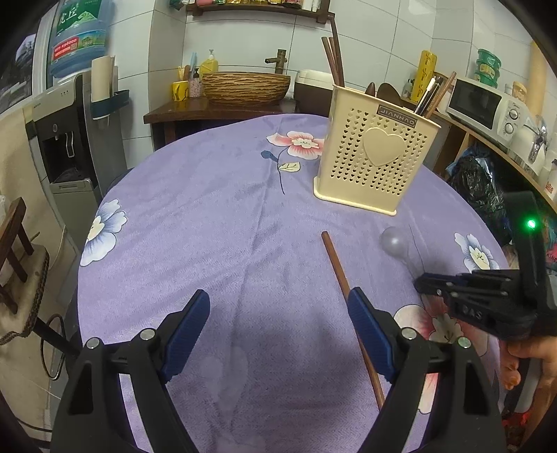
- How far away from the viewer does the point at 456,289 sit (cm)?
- 13.6 cm, roughly.
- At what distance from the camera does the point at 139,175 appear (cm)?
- About 28.0 cm from the camera.
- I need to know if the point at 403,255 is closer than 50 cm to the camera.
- Yes.
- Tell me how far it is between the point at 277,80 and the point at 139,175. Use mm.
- Around 655 mm.
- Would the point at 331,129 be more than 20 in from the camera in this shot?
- No.
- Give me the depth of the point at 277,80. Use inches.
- 26.0 in or so.
